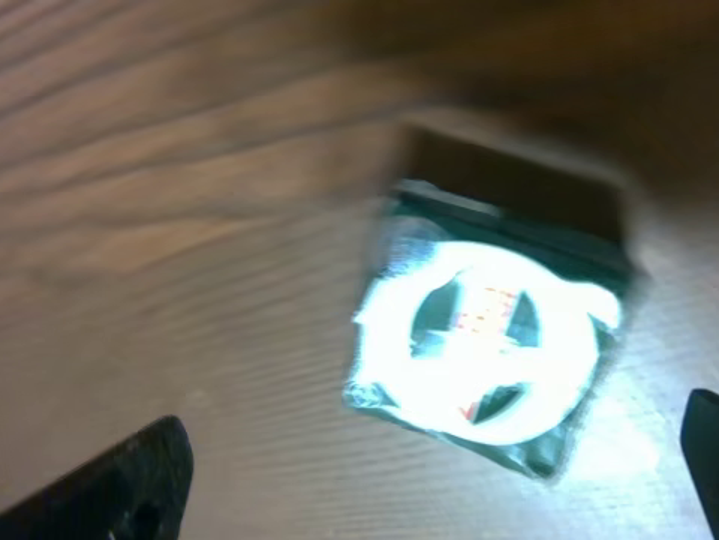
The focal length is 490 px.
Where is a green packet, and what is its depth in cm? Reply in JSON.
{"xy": [487, 320], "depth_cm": 12.0}
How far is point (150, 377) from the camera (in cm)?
18.7
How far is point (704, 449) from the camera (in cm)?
8.5
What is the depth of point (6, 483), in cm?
23.6
